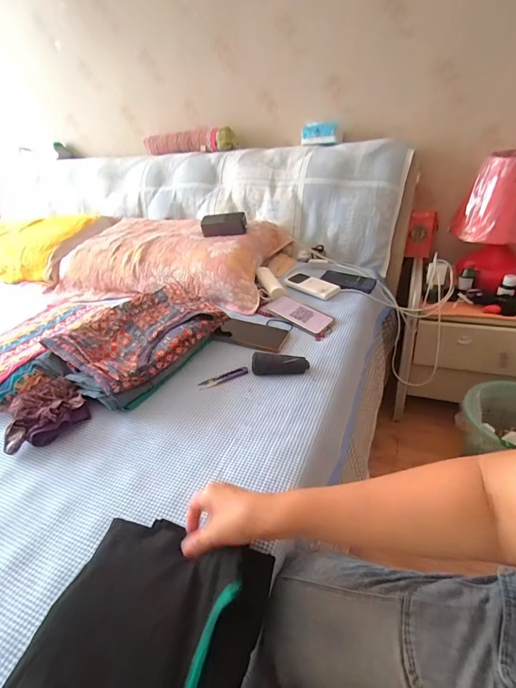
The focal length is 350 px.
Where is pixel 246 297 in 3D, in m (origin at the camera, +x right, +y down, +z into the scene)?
(-0.029, -0.119, 0.909)

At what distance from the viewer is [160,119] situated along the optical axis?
1.504m

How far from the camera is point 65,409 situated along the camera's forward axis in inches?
24.14

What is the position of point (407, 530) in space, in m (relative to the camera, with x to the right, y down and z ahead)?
(0.145, 0.181, 0.342)

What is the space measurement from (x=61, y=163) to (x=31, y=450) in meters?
1.427

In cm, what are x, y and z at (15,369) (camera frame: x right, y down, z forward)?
(-45.5, 4.8, 66.2)

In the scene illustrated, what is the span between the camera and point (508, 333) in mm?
931

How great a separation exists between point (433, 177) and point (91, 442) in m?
1.190

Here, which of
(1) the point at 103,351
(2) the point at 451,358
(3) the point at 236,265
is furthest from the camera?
(2) the point at 451,358

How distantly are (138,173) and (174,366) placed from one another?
0.968 metres

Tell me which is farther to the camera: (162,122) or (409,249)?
(162,122)

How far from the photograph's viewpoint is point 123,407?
63.0cm

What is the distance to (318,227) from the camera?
1.098 meters

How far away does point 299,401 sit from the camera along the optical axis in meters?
0.634

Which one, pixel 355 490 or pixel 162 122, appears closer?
pixel 355 490

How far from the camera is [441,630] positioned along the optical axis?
353 mm

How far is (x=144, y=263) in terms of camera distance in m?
0.988

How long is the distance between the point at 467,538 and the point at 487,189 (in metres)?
0.936

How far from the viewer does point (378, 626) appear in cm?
36.6

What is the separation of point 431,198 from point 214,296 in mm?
801

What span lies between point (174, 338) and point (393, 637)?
0.549 meters

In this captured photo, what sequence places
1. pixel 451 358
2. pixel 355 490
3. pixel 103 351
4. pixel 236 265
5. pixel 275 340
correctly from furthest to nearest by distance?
pixel 451 358 → pixel 236 265 → pixel 275 340 → pixel 103 351 → pixel 355 490

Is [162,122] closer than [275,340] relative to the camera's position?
No
